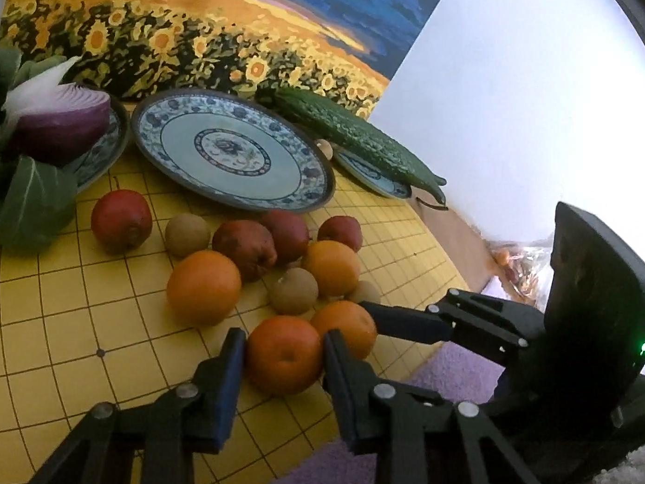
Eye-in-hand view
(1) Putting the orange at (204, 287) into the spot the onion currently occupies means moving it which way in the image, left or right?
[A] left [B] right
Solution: A
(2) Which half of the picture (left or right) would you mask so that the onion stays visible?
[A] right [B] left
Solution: A
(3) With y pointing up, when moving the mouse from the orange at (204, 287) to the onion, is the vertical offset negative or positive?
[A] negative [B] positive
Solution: B
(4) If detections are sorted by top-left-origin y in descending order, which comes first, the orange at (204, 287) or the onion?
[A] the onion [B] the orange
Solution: B
